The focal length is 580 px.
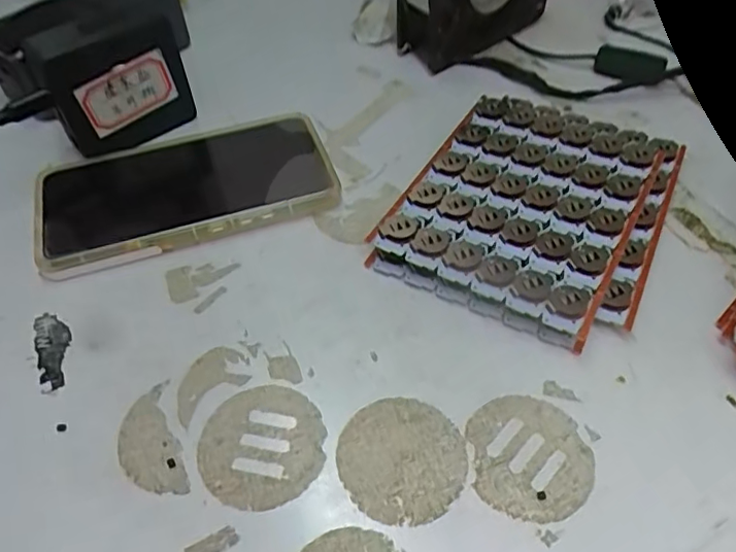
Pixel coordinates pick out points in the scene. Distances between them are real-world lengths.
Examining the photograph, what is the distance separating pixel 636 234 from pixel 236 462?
0.761ft

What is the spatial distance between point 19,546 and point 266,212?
18.9 centimetres

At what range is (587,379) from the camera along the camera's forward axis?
27.0 centimetres

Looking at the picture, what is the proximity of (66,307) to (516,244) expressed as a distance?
23.4 centimetres

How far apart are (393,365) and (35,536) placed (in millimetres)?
162

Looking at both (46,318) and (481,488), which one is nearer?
(481,488)

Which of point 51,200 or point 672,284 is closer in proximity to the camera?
point 672,284

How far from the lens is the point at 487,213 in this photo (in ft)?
1.022

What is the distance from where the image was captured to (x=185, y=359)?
277 mm

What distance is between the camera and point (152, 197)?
0.410 m

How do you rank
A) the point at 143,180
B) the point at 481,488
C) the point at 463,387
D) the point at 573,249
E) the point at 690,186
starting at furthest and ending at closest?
the point at 143,180
the point at 690,186
the point at 573,249
the point at 463,387
the point at 481,488

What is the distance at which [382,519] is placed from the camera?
0.759ft

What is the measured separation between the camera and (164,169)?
385 mm

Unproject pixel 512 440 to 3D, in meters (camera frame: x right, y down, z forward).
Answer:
(0.063, 0.071, 0.251)

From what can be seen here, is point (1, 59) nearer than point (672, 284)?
No

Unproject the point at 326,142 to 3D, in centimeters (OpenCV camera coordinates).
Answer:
(-2.7, -8.8, 38.2)

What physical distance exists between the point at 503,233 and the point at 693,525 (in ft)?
0.503

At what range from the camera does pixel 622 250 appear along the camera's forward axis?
30.1 centimetres

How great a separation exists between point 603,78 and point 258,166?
0.854ft

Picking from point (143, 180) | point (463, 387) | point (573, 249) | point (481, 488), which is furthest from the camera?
point (143, 180)

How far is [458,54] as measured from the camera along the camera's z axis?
441mm

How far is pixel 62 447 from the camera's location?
0.252 m

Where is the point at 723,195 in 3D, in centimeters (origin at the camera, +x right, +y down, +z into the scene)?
(21.3, -4.9, 34.9)
